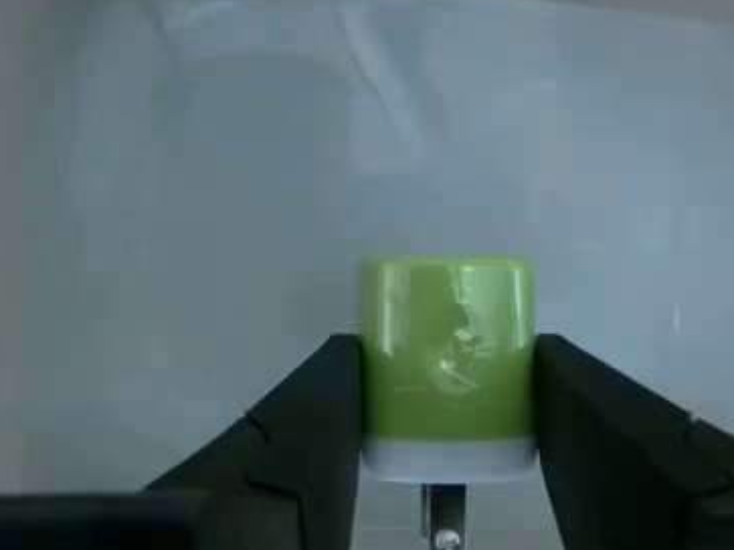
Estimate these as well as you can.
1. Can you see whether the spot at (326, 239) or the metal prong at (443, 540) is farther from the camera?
The spot at (326, 239)
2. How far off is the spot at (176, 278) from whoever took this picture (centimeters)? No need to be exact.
14 centimeters
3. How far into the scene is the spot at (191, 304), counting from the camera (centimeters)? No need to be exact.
14 centimeters
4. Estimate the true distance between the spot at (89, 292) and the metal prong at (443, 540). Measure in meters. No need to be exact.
0.09 meters
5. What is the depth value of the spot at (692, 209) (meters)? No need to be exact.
0.15 meters
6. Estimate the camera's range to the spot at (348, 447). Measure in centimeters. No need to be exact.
9 centimeters
